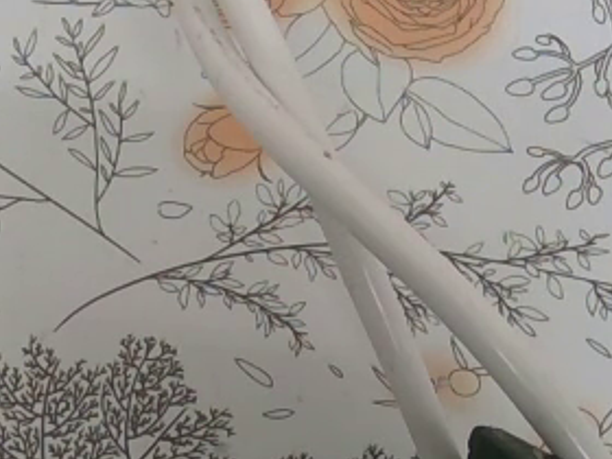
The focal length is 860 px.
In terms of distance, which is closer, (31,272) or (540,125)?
(31,272)

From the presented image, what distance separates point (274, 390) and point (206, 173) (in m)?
0.049

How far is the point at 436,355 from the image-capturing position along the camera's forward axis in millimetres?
177

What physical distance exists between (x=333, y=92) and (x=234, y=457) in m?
0.083

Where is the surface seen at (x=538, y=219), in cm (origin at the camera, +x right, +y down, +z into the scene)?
(4.8, -0.1, 18.9)

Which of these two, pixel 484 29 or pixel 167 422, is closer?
pixel 167 422

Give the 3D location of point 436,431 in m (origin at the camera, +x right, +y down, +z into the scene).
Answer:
(0.026, 0.040, 0.171)

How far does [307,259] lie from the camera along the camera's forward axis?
0.597 feet

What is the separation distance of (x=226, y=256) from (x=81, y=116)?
0.046 metres

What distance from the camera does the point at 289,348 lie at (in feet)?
0.574

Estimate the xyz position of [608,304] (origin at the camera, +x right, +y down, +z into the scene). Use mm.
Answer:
(61, 16, 184)

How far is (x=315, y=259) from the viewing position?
7.17 inches

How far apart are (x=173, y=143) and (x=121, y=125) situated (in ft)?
0.041

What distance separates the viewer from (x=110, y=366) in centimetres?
17.0

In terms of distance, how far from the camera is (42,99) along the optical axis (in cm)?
19.0

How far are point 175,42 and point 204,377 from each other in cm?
7.7

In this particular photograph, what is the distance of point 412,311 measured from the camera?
0.590ft

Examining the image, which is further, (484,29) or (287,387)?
(484,29)

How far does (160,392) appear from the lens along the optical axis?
0.169 meters

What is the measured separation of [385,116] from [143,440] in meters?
0.088

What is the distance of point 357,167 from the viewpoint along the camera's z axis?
0.190 metres
